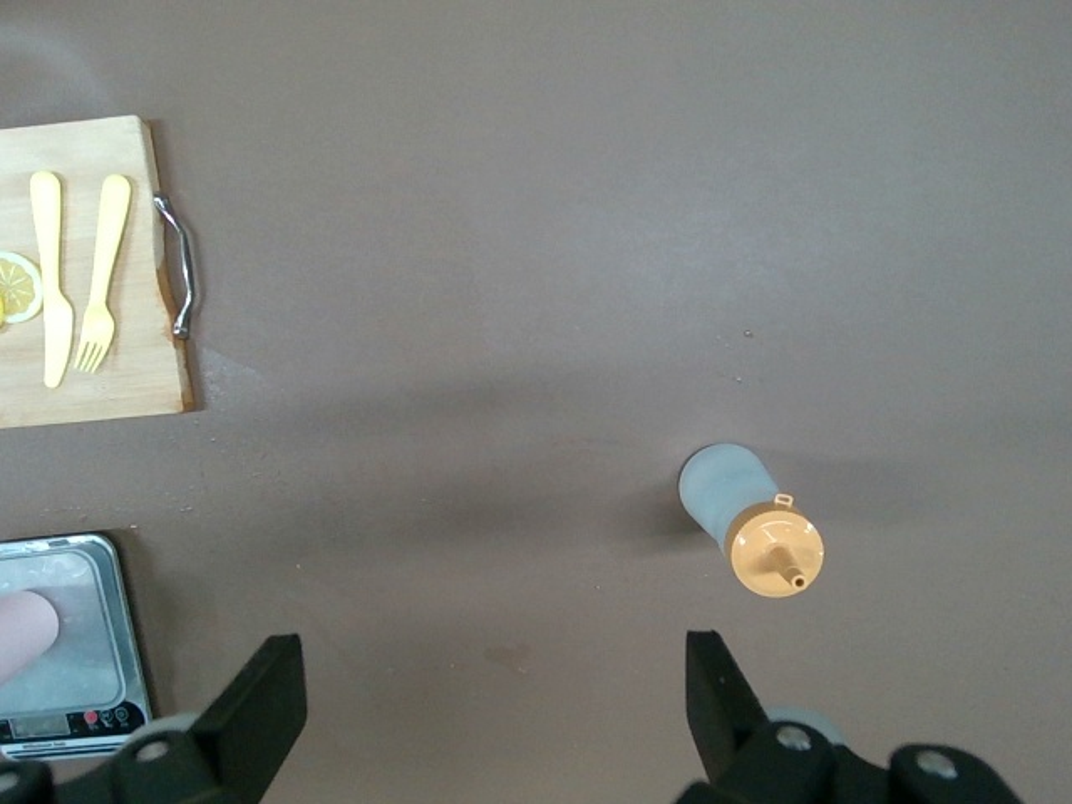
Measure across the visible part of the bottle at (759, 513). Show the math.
Actual size ≈ 4.9 cm
Endpoints: (719, 544), (784, 495)
Apparent size = √((784 − 719)² + (544 − 495)²) = 81 px
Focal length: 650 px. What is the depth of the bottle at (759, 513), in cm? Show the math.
Distance = focal length × actual size ÷ apparent size = 650 × 4.9 ÷ 81 = 39.3 cm
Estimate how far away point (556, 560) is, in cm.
54.7
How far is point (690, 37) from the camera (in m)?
0.484
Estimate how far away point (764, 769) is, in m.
0.095
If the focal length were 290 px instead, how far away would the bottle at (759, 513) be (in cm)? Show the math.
Distance = focal length × actual size ÷ apparent size = 290 × 4.9 ÷ 81 = 17.5 cm
